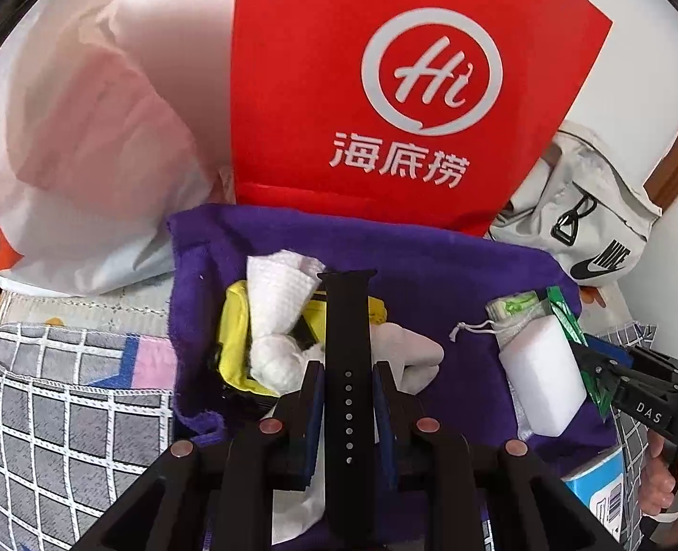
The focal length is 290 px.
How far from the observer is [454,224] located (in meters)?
0.234

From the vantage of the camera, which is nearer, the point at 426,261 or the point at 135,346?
the point at 135,346

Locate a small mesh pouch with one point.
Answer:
(509,313)

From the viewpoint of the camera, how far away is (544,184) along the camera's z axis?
0.226 m

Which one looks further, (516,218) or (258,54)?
(516,218)

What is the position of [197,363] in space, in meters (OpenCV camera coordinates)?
(-0.074, 0.044, 0.134)

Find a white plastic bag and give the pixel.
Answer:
[81,156]

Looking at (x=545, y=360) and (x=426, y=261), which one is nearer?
(x=545, y=360)

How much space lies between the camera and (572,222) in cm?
22.9

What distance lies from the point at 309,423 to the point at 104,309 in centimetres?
18.6

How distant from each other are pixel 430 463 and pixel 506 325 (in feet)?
0.591

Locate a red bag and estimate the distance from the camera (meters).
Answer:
[400,85], 0.137 meters

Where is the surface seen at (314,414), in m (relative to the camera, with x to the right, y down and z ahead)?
(-0.008, 0.044, 0.084)

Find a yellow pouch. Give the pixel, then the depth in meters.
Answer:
[236,337], 0.148 meters

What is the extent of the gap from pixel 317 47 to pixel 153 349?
205 mm

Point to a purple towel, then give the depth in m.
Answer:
(447,275), 0.241 m

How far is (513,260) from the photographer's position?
9.66 inches

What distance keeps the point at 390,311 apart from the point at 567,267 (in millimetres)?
234

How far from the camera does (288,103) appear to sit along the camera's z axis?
146 millimetres

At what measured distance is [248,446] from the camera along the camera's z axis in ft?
0.220

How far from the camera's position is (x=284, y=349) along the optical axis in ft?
0.458

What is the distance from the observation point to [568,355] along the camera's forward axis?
6.19 inches

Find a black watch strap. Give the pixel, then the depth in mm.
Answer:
[347,327], 136 mm
